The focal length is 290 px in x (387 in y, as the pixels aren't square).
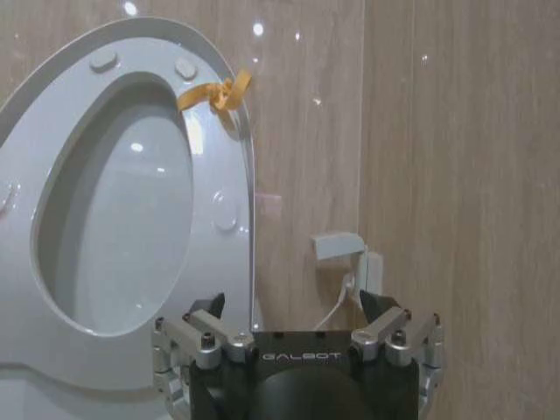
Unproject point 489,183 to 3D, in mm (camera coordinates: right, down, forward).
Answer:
(252, -30, 337)

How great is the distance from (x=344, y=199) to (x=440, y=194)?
266 mm

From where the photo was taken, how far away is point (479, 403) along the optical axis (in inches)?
13.19

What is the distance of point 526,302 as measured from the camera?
284 mm

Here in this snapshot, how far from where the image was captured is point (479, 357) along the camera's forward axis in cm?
33.8

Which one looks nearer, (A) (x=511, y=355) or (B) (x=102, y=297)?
(A) (x=511, y=355)

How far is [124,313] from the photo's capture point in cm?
40.3

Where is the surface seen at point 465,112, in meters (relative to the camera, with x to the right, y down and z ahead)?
(0.251, -0.106, 0.381)

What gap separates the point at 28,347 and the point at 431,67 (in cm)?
65.0

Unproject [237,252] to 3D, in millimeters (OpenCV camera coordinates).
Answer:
(-53, 32, 333)

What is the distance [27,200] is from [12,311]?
10.3 cm

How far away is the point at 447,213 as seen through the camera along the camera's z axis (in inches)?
16.07

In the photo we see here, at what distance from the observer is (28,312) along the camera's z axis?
338mm

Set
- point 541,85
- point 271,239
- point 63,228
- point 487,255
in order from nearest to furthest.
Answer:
point 541,85, point 487,255, point 63,228, point 271,239

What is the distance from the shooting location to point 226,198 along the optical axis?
35.8 centimetres

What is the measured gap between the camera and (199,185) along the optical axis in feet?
1.219

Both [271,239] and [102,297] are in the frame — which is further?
[271,239]

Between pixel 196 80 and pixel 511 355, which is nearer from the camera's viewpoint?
pixel 511 355

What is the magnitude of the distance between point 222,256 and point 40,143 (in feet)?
0.936

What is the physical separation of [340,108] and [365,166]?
12.6 centimetres

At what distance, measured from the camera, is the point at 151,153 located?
0.446 metres

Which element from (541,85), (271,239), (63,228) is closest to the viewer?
(541,85)

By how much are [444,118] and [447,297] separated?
0.658ft
